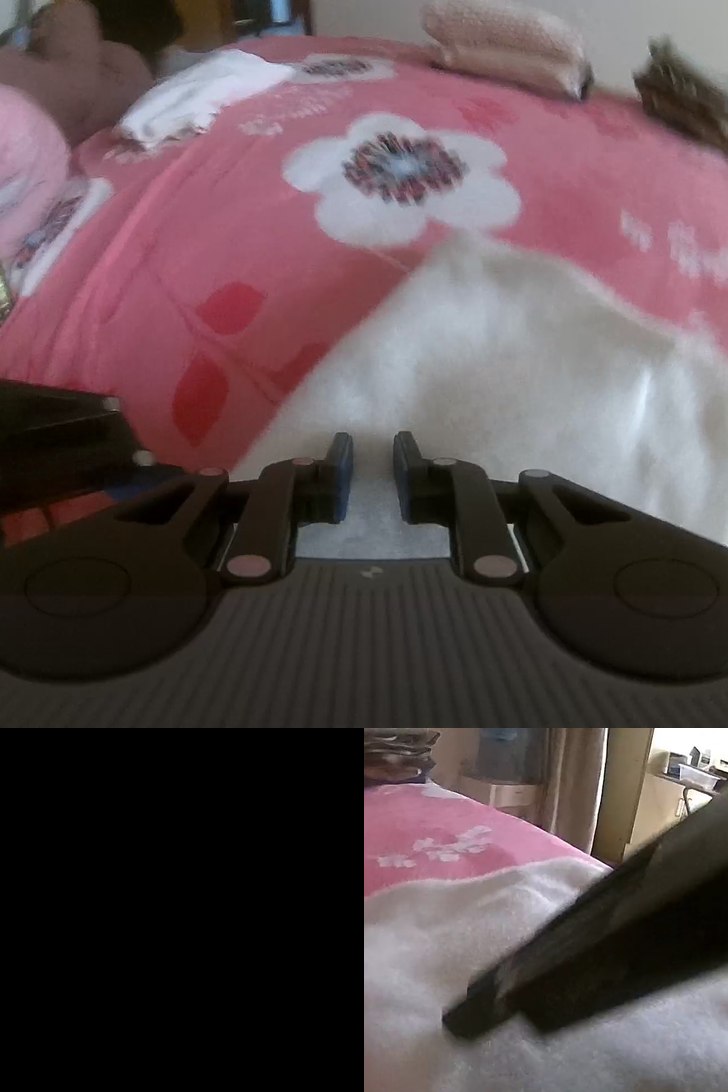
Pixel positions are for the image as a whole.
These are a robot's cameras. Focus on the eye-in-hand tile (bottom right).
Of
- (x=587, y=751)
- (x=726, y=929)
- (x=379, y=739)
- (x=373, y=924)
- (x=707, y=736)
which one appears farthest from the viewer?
(x=707, y=736)

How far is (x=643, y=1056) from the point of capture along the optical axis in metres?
0.163

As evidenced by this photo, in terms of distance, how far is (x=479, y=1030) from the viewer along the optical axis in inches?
6.83

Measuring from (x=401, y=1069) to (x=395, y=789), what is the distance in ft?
2.386

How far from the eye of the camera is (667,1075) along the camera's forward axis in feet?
0.505

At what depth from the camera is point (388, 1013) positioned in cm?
20.1

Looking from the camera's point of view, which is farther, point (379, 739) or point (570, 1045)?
point (379, 739)

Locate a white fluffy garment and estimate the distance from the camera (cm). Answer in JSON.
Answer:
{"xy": [616, 1029], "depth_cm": 17.7}

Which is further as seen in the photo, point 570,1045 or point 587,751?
point 587,751

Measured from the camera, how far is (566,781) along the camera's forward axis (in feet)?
6.017

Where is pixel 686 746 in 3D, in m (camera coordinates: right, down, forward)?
(0.661, -0.820, 2.048)

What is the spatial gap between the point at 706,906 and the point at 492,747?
6.005ft

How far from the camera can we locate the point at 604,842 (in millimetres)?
2163

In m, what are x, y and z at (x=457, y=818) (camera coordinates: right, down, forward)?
(-0.125, -0.134, 0.641)

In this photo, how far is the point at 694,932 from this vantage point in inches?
3.74

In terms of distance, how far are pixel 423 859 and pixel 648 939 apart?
1.382 ft

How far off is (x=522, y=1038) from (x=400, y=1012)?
0.066 meters

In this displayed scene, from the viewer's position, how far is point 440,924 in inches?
11.08
